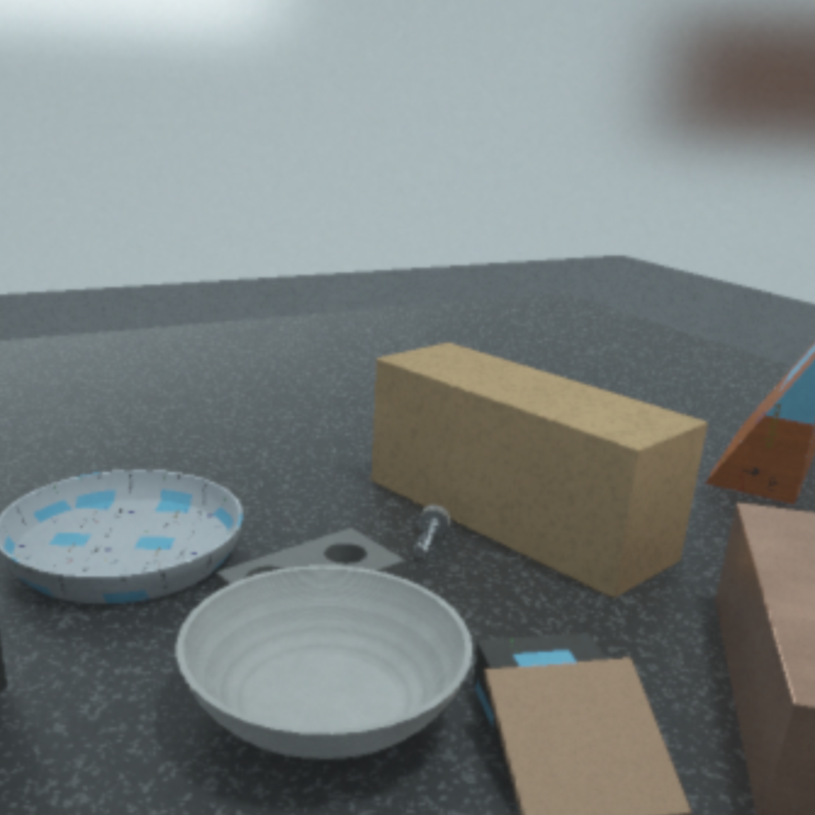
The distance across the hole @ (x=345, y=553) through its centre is 25 millimetres.
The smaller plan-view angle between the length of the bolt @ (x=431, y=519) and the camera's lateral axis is 77 degrees.
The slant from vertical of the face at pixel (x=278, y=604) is 33 degrees.
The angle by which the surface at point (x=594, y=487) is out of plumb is 0 degrees.
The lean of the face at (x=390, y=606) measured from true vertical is 30 degrees.
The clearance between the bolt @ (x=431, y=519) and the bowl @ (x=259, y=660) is 81 millimetres.
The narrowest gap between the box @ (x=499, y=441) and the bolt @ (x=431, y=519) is 16 millimetres.
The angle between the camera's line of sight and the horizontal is 19 degrees.
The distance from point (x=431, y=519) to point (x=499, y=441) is 65 millimetres.
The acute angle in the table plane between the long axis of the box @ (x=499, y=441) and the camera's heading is 45 degrees.
